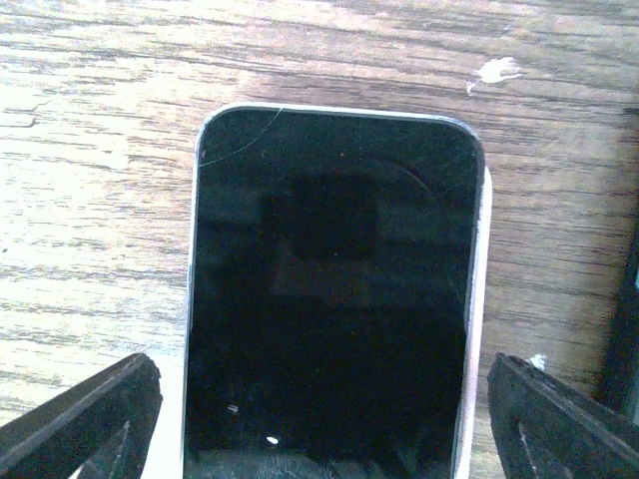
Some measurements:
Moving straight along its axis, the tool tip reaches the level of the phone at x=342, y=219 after 1.7 centimetres.
